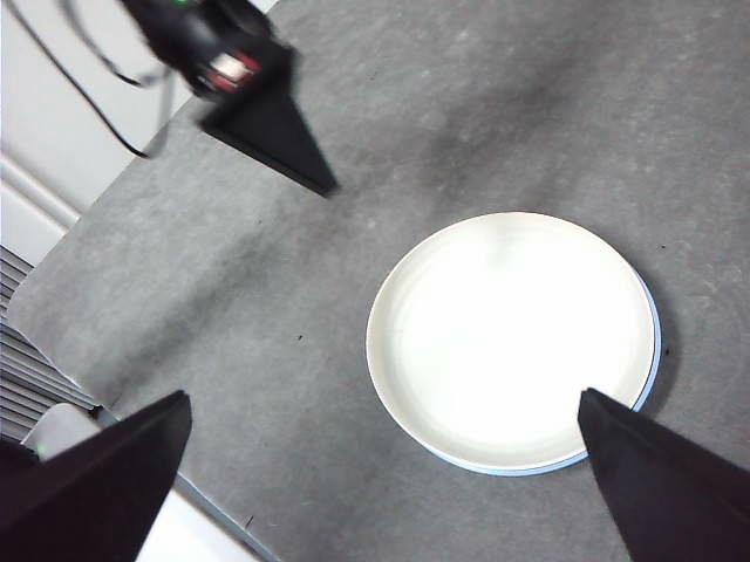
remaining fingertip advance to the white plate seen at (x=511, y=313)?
Around 27 cm.
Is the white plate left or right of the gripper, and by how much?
10 cm to the right.
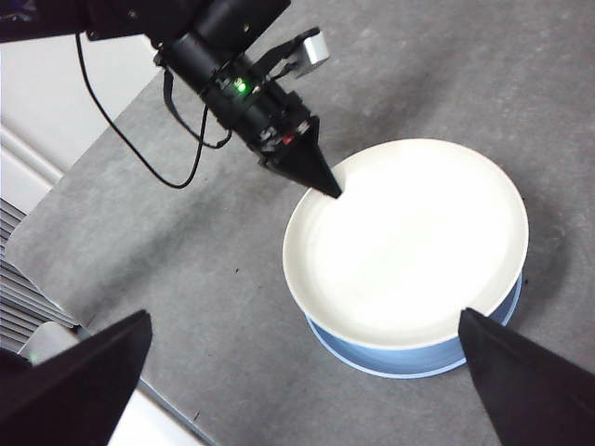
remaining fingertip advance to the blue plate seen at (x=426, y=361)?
Around 18 cm.
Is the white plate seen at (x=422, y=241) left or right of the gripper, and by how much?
10 cm to the right.
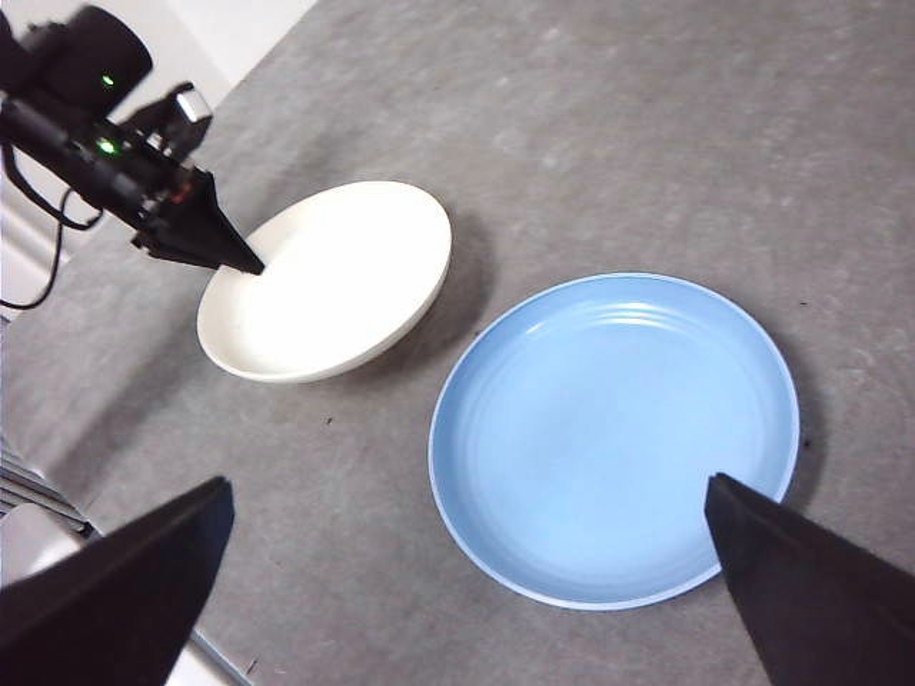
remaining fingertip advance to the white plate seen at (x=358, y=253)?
Around 40 cm.
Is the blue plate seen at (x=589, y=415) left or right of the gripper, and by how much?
7 cm to the right.
